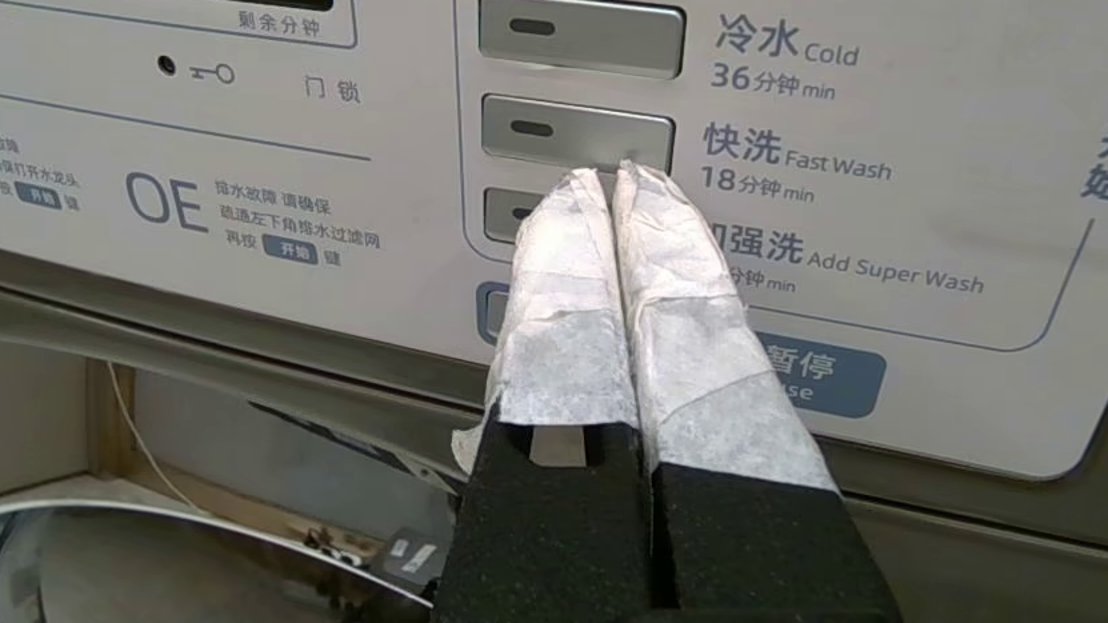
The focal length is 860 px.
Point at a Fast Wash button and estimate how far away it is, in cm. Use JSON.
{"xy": [575, 134], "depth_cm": 15.1}
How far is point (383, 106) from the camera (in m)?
0.160
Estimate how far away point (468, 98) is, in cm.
15.4
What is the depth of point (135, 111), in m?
0.172
